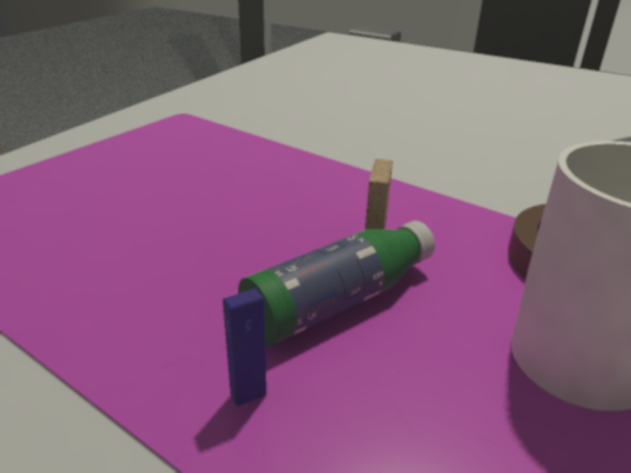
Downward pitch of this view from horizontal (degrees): 32
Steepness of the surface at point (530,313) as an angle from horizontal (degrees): 89
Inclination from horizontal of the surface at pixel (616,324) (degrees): 89
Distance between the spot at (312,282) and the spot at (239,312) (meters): 0.07
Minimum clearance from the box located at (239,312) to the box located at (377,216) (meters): 0.15
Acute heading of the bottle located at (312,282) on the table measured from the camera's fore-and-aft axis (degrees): 52
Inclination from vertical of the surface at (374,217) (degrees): 0
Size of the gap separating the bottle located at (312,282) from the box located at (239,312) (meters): 0.02
